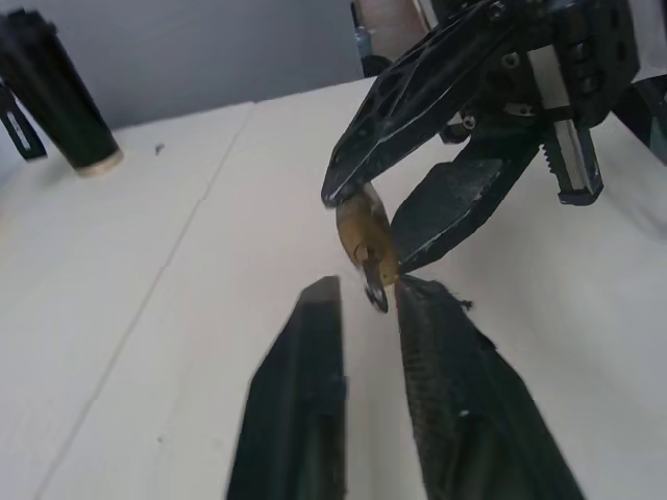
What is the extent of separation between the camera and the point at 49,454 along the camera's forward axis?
9.21 inches

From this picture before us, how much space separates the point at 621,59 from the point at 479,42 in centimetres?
4.7

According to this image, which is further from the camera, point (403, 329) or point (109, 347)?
point (109, 347)

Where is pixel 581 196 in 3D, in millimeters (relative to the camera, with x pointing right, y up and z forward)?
(88, 20, 145)

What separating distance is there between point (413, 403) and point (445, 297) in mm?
22

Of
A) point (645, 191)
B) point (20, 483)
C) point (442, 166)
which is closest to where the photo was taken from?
point (442, 166)

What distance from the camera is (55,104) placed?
510 mm

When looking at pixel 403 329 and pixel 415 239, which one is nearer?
pixel 403 329

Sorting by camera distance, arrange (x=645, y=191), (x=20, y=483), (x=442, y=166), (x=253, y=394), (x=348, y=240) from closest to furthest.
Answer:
1. (x=253, y=394)
2. (x=348, y=240)
3. (x=442, y=166)
4. (x=20, y=483)
5. (x=645, y=191)

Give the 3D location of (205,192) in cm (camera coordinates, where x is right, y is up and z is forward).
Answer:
(-13.6, 6.5, 43.2)

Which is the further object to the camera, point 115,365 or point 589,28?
point 115,365

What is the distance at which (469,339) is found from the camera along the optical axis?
2.81 inches

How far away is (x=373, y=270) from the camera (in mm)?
103

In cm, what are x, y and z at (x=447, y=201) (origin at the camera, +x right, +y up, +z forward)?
(3.5, 1.6, 12.7)

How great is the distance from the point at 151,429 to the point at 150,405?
0.66 inches

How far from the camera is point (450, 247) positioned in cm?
12.0

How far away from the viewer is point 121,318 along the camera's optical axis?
309mm

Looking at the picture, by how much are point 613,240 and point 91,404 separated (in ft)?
1.137

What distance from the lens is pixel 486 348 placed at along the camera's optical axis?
0.071 metres

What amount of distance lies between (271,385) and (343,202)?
0.052 metres

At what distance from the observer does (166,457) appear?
0.216 metres

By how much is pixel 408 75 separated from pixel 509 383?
84 millimetres

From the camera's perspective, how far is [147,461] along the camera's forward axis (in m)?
0.217
